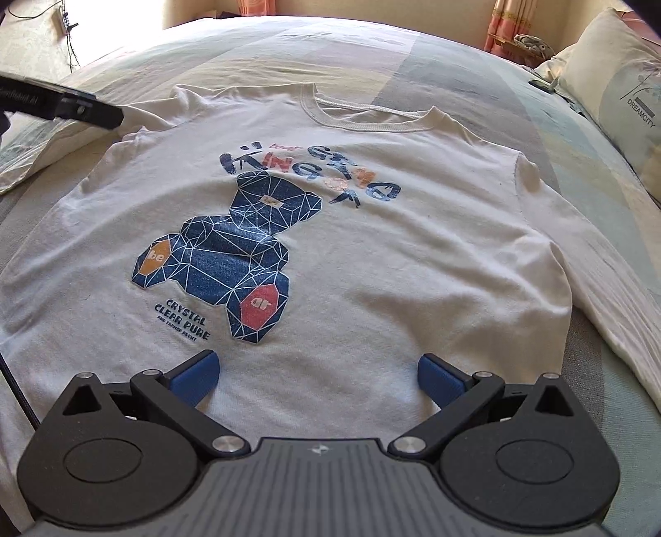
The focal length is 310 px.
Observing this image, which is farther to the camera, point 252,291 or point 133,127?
point 133,127

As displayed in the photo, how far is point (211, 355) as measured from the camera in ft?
0.431

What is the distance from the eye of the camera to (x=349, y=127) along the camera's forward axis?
28.0 centimetres

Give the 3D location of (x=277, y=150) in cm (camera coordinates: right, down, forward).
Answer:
(-3.7, -11.2, 24.0)

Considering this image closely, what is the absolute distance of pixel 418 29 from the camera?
1549 mm

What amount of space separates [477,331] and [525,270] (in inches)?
2.32

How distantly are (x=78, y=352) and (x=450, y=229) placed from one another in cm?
25.1

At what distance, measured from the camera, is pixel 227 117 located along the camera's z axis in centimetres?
29.5

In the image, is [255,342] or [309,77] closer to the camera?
[255,342]

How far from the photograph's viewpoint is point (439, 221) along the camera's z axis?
20.2cm

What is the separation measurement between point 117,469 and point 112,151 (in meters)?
0.314

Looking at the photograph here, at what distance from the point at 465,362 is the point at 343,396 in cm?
6.7

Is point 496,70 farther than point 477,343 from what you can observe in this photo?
Yes

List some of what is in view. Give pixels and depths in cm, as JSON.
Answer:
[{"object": "white long-sleeved shirt", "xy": [372, 247], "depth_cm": 18.6}]

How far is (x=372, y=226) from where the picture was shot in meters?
0.196

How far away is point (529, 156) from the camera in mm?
290

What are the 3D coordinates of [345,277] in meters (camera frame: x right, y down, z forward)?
(0.014, -0.004, 0.172)

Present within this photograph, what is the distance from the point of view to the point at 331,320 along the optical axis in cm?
15.7
